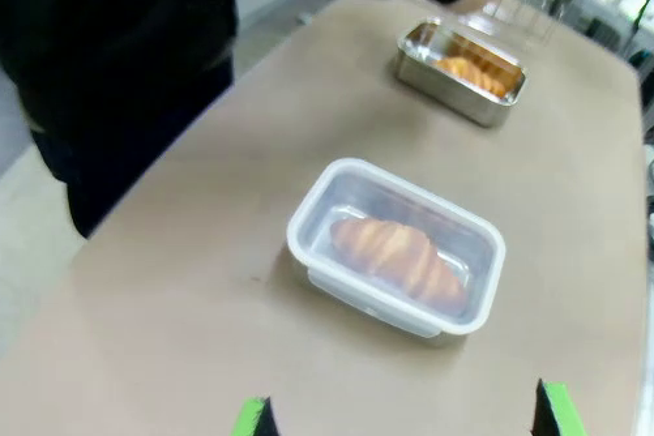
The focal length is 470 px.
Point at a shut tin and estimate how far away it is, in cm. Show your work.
Location: (397, 244)
Opposite edges: (300, 205), (492, 298)
Size in the image = √((492 - 300)² + (298 - 205)²) = 213 px
True size ≈ 19.7 cm
Distance from the camera = focal length · true size / size in the image = 470 · 19.7 / 213 = 43.5 cm
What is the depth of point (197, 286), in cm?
41.1
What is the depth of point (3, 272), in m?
1.117
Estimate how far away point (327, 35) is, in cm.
66.6
